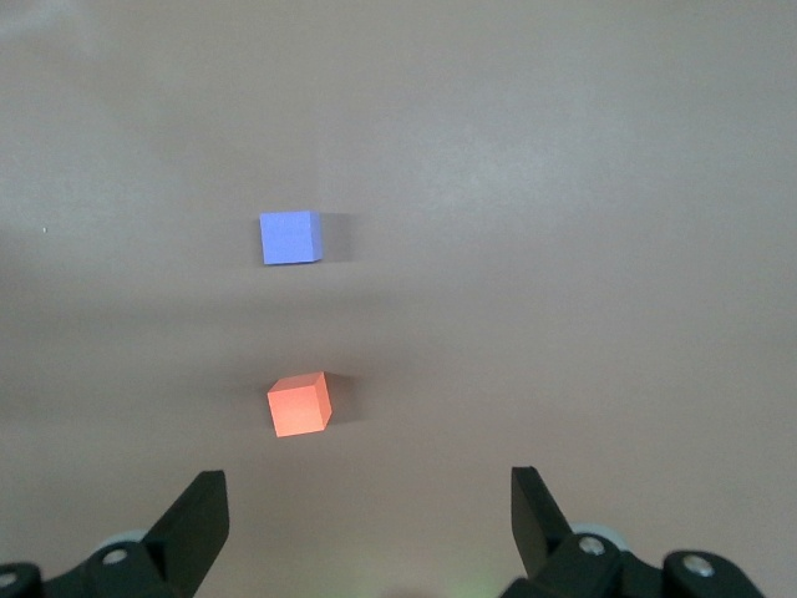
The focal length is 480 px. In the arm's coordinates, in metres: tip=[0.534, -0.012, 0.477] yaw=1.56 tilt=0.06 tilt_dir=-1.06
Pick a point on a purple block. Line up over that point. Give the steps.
Purple block: pixel (290, 238)
Spot straight below the gripper: (407, 294)
Error right in the picture ≈ -0.135 m
Error up in the picture ≈ 0.077 m
Picture right, in the arm's axes = (cos(yaw), sin(yaw)) = (cos(1.56), sin(1.56)) = (0.011, 1.000)
Picture up, in the arm's axes = (-sin(yaw), cos(yaw)) = (-1.000, 0.011)
Move = error right × picture right + error up × picture up = -0.135 × (0.011, 1.000) + 0.077 × (-1.000, 0.011) = (-0.078, -0.134) m
Target = tip + move = (0.534, -0.012) + (-0.078, -0.134) = (0.456, -0.146) m
Distance to move = √((-0.078)² + (-0.134)²) = 0.155 m
Lined up to begin with (within 0.02 m)? 0.155 ≥ 0.02, so no
